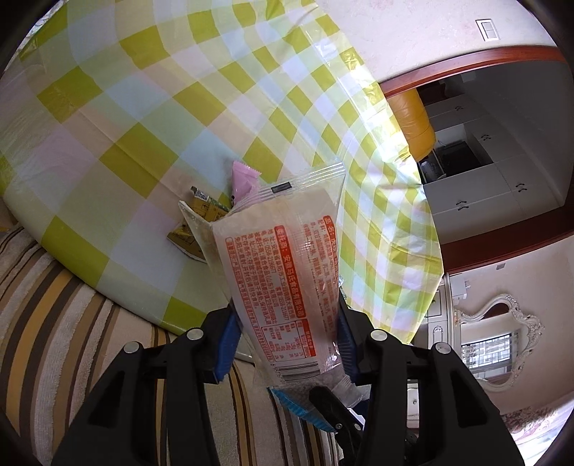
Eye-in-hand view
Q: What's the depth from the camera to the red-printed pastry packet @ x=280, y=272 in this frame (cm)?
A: Around 8.8 cm.
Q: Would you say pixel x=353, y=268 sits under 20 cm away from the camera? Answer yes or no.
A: No.
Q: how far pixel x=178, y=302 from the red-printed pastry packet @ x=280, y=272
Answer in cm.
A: approx 11.2 cm
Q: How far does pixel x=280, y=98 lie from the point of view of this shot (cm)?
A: The depth is 34.3 cm.
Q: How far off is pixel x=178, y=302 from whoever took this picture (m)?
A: Roughly 0.154 m.
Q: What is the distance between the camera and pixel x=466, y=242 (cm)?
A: 138.8 cm from the camera.
